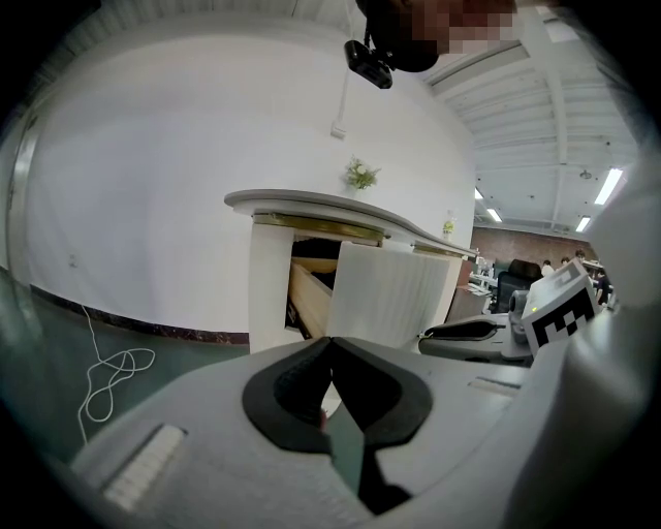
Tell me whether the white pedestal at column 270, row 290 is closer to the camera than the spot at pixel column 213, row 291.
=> Yes
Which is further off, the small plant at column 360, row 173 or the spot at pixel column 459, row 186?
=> The spot at pixel column 459, row 186
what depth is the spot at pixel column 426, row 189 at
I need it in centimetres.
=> 109.1 centimetres
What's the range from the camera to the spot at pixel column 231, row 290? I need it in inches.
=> 28.7 inches
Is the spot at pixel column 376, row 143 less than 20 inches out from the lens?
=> No
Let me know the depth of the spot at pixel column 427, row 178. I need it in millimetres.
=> 1075 millimetres
